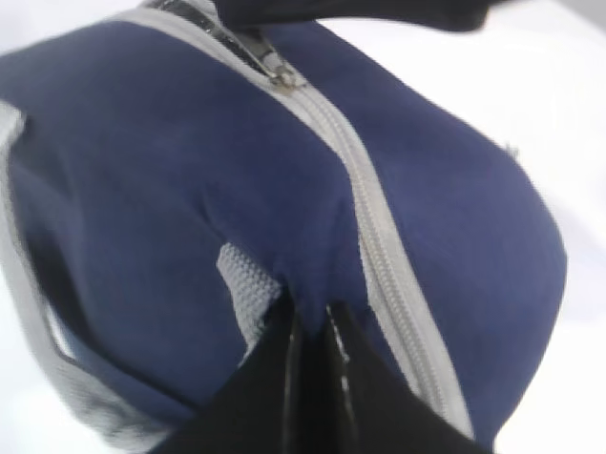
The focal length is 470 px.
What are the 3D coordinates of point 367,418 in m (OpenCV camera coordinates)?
(0.009, 0.028, 0.070)

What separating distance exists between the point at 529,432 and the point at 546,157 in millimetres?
280

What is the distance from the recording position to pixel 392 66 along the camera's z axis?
0.535 metres

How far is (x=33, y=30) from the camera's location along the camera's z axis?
441 millimetres

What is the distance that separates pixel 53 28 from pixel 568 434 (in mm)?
550

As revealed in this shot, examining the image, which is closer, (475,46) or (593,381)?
(593,381)

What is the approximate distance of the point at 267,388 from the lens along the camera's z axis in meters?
0.079

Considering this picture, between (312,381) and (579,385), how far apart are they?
0.340 metres

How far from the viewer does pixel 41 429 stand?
0.292 meters

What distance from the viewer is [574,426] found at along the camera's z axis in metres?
0.336

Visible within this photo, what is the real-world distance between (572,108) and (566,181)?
0.397ft

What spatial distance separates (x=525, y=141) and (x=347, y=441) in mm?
500

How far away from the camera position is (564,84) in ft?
1.839

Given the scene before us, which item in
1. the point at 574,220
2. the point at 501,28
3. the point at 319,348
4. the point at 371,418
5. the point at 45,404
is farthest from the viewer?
the point at 501,28

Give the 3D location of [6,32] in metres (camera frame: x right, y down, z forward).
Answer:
(-0.274, -0.180, 0.432)

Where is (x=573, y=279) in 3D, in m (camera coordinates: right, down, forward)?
(0.231, 0.045, 0.407)

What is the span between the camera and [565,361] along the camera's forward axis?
0.363 meters

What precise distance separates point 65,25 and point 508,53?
499mm

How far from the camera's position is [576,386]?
353 mm

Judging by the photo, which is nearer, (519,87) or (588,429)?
(588,429)

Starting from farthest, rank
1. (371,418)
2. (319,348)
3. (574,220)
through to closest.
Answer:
(574,220)
(319,348)
(371,418)

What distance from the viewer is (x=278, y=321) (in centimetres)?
10.3
